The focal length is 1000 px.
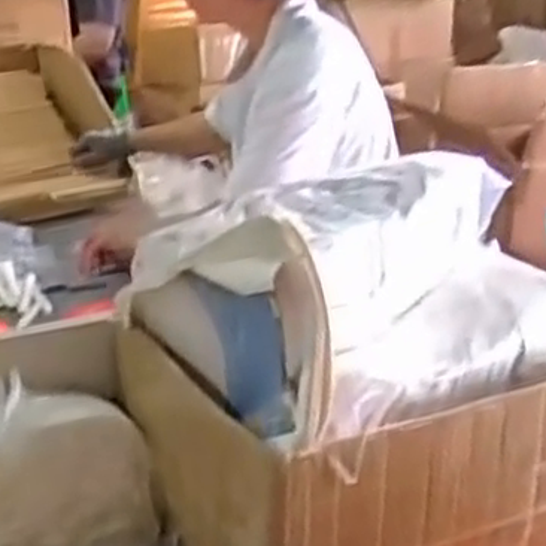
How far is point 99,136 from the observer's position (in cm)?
185.0

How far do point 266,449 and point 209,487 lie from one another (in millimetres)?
95

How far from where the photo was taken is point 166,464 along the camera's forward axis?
85.8 cm

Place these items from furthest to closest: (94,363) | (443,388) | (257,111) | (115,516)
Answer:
(257,111) > (94,363) > (115,516) > (443,388)

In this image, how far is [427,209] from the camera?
0.902m

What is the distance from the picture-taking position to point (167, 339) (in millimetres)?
855

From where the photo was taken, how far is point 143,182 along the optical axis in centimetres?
218.6

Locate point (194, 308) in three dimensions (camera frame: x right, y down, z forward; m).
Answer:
(-0.064, 0.029, 0.820)

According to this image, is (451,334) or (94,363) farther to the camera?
(94,363)

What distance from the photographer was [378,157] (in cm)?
152.9

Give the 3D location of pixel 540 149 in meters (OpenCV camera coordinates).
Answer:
(0.532, -0.244, 2.014)

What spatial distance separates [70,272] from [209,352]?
2.613 feet

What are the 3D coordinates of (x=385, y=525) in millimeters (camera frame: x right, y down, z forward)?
(86, 193, 764)

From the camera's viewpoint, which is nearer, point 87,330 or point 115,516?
point 115,516

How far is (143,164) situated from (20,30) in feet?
1.289

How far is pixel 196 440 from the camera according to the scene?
0.788 m

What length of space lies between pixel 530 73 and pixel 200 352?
168.1 centimetres

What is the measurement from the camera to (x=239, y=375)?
2.616 feet

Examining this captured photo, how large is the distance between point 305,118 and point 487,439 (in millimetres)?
740

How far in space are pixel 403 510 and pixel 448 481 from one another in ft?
0.147

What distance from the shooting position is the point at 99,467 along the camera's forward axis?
2.893 feet

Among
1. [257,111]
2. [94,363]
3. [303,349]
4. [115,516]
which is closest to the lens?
[303,349]
